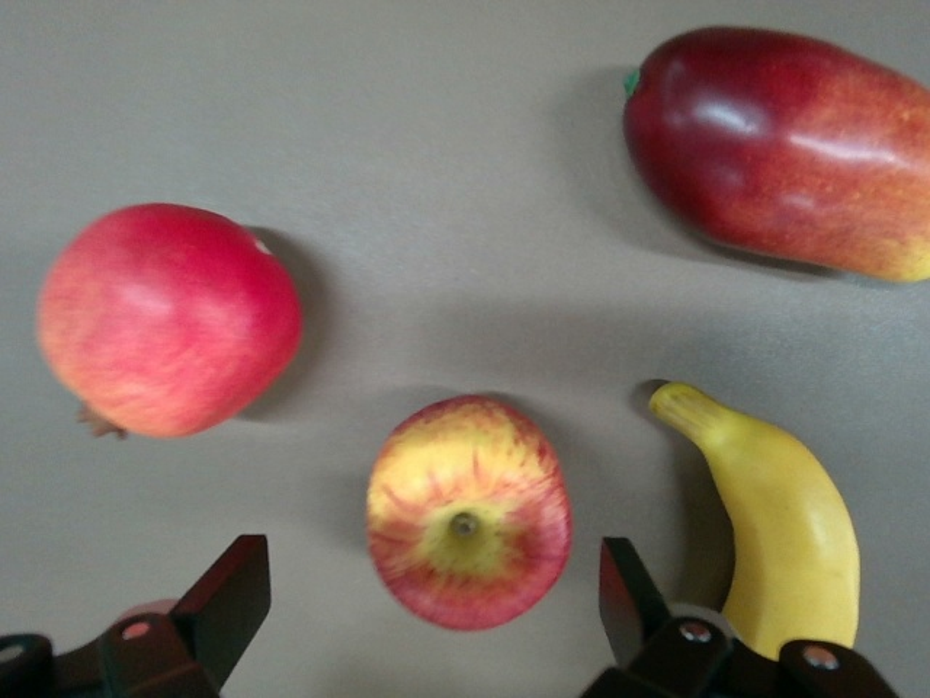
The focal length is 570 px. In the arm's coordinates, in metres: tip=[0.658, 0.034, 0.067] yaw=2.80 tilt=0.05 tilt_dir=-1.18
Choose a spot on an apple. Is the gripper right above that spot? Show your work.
Apple: pixel (465, 509)
Where the gripper would land: (436, 557)
Gap right in the image ~ 0.010 m
Gap up in the image ~ 0.015 m
Image right, in the arm's axes = (cos(yaw), sin(yaw)) = (cos(2.80), sin(2.80)) = (-0.942, 0.335)
Image up, in the arm's axes = (-sin(yaw), cos(yaw)) = (-0.335, -0.942)
Move = gap right * image right + gap up * image up = 0.010 * (-0.942, 0.335) + 0.015 * (-0.335, -0.942) = (-0.014, -0.011) m
New position = tip + move = (0.658, 0.034) + (-0.014, -0.011) = (0.644, 0.023) m
Length of the move = sqrt((-0.014)**2 + (-0.011)**2) = 0.018 m
Lined up (within 0.02 m)? 0.018 < 0.02, so yes
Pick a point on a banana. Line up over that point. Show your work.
Banana: pixel (785, 530)
Where the gripper would land: (436, 557)
Gap right in the image ~ 0.121 m
Gap up in the image ~ -0.004 m
Image right, in the arm's axes = (cos(yaw), sin(yaw)) = (cos(2.80), sin(2.80)) = (-0.942, 0.335)
Image up, in the arm's axes = (-sin(yaw), cos(yaw)) = (-0.335, -0.942)
Move = gap right * image right + gap up * image up = 0.121 * (-0.942, 0.335) + (-0.004) * (-0.335, -0.942) = (-0.113, 0.044) m
New position = tip + move = (0.658, 0.034) + (-0.113, 0.044) = (0.545, 0.078) m
Length of the move = sqrt((-0.113)**2 + 0.044**2) = 0.121 m
Already lined up (within 0.02 m)? 0.121 >= 0.02, so no
